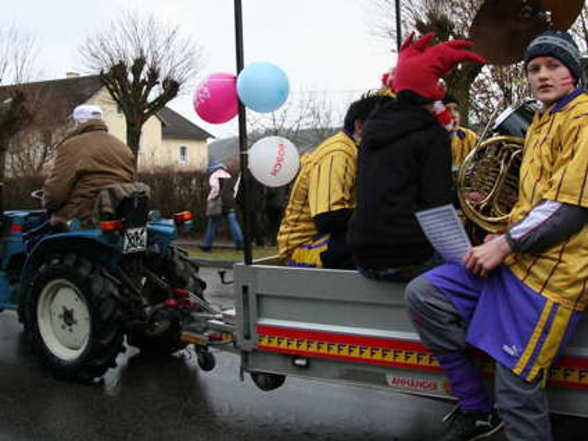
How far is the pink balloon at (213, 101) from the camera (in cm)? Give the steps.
Edges: (216, 72), (216, 125)
Actual span ≈ 31.4 cm
Span in the image = 125 − 72 = 53 px
Focal length ≈ 680 px
Distance from the camera = focal length × actual span / span in the image = 680 × 31.4 / 53 = 402.9 cm
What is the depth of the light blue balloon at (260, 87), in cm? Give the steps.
Edges: (236, 87), (289, 87)
Actual span ≈ 29.9 cm
Span in the image = 289 − 236 = 53 px
Distance from the camera = focal length × actual span / span in the image = 680 × 29.9 / 53 = 383.6 cm
